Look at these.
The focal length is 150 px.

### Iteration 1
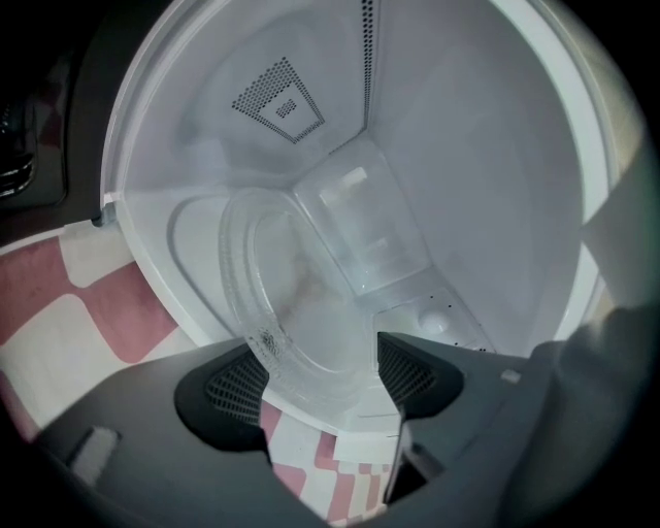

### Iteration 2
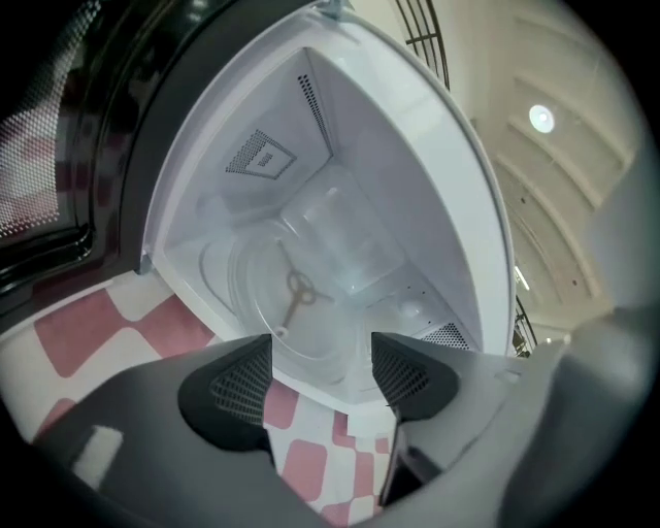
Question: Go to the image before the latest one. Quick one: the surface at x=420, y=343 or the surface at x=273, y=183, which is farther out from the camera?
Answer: the surface at x=273, y=183

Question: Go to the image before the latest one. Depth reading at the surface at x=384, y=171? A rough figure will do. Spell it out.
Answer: two hundred thirty-two millimetres

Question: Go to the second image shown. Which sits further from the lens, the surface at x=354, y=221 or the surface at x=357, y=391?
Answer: the surface at x=354, y=221

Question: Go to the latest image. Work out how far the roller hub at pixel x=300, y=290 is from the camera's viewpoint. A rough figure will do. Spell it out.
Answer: two hundred fifty-five millimetres

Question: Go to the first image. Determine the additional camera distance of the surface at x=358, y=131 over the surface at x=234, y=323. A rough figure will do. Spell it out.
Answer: ninety-nine millimetres

